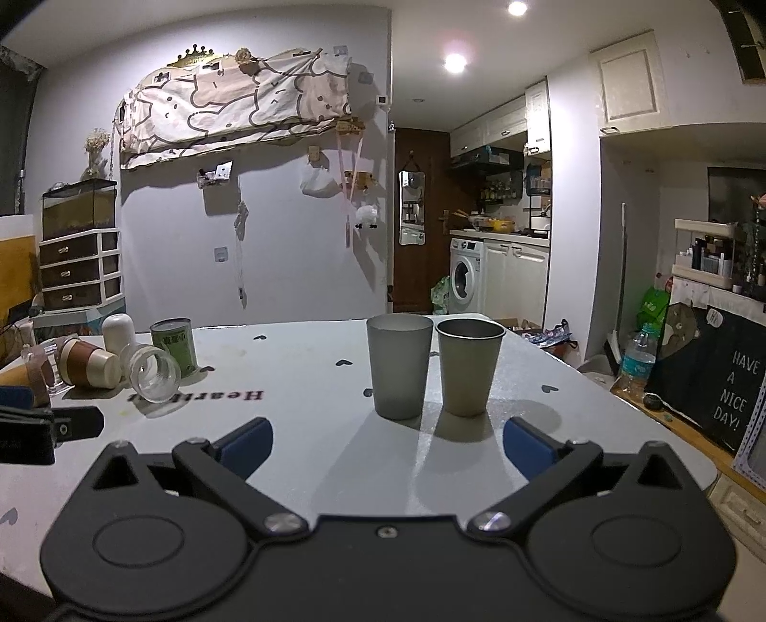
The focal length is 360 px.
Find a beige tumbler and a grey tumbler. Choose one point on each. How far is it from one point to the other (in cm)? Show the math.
Beige tumbler: pixel (468, 366), depth ≈ 38.4 cm
Grey tumbler: pixel (399, 366), depth ≈ 38.2 cm
Offset across the image ≈ 7.6 cm
Depth offset = 38.4 - 38.2 = 0.2 cm
Total distance = √(offset across the image² + depth offset²) = √(7.6² + 0.2²) = 7.6 cm
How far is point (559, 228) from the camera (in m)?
1.790
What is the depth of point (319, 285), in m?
1.355
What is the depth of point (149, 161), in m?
1.014
